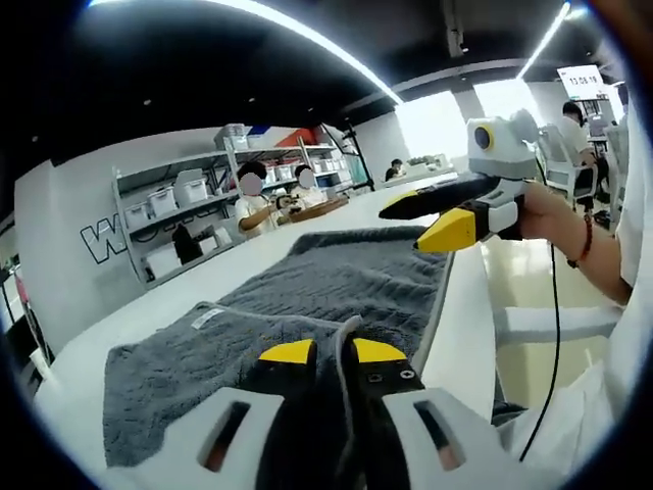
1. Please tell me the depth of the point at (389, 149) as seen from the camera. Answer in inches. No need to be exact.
202 in from the camera.
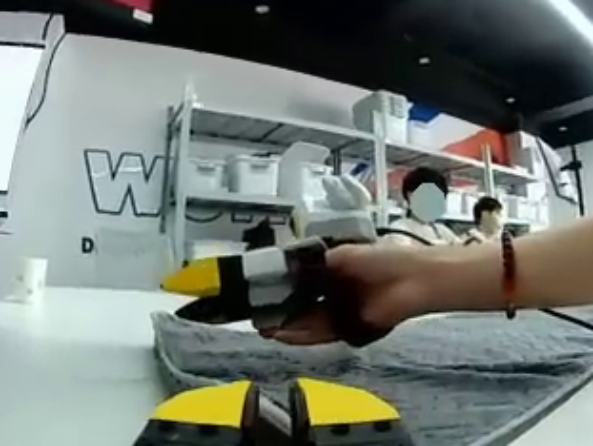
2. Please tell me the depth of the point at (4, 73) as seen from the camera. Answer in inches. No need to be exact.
15 in from the camera.
